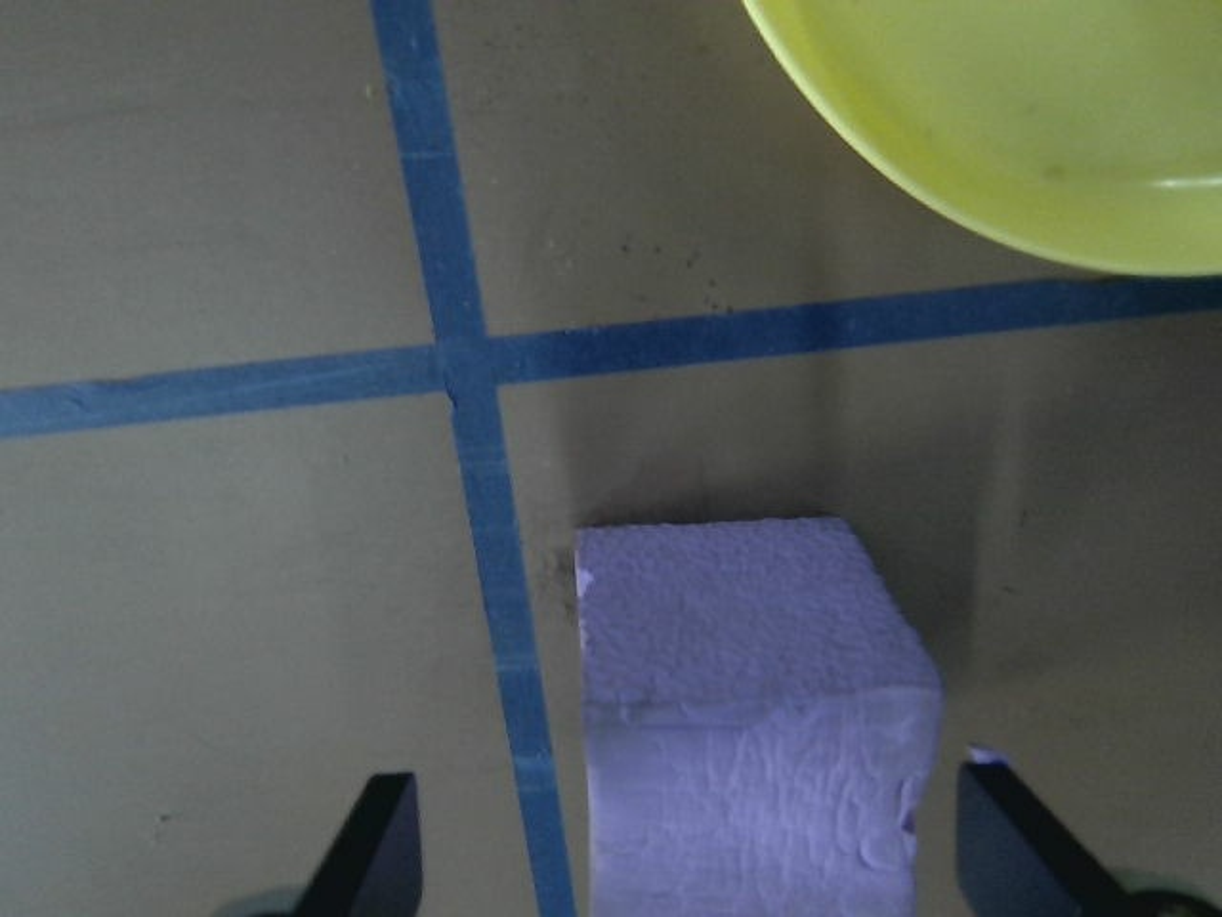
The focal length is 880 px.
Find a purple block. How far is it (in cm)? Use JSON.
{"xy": [760, 698], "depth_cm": 13.8}
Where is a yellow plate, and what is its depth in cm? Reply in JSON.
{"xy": [1051, 123], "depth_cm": 15.4}
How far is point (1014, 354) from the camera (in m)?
0.177
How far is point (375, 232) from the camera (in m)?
0.161
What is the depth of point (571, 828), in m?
0.225
